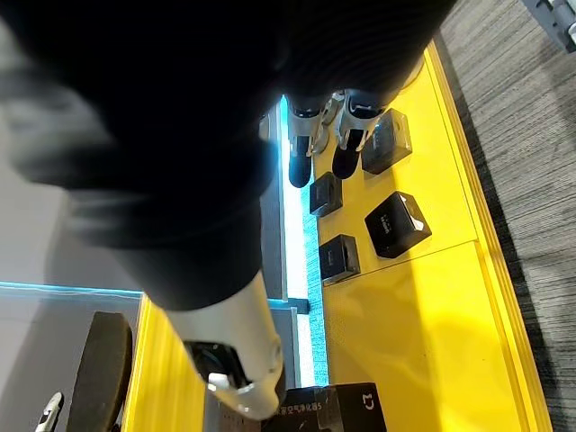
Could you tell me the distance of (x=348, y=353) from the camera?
0.610 meters

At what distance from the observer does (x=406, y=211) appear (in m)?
0.540

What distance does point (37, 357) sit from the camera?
720mm

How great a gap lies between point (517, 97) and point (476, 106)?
0.271 feet

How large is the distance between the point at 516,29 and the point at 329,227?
60.6 cm

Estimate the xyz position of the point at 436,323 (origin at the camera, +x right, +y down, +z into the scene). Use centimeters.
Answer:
(26.7, 16.5, 46.1)

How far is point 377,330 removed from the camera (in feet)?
1.815

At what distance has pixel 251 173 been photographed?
0.233 ft

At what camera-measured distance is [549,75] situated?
518 millimetres

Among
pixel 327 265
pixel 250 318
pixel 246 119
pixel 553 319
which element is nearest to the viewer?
pixel 246 119

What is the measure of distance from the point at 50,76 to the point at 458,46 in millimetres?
948

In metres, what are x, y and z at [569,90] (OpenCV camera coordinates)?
(0.537, -0.249, 0.487)

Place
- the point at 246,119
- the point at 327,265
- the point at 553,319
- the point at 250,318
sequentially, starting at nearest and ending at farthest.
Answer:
the point at 246,119, the point at 250,318, the point at 553,319, the point at 327,265

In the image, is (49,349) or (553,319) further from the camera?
(49,349)

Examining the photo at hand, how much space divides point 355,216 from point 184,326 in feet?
2.040

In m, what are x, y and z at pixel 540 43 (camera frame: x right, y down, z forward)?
(0.536, -0.372, 0.540)

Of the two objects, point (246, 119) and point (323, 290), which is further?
point (323, 290)

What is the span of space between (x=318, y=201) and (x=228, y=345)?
760mm

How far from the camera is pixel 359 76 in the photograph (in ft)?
0.279

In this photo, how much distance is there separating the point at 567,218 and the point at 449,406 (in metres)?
0.378

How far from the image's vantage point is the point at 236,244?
80 mm

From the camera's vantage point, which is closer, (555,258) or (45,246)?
(555,258)

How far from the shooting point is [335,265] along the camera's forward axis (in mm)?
668
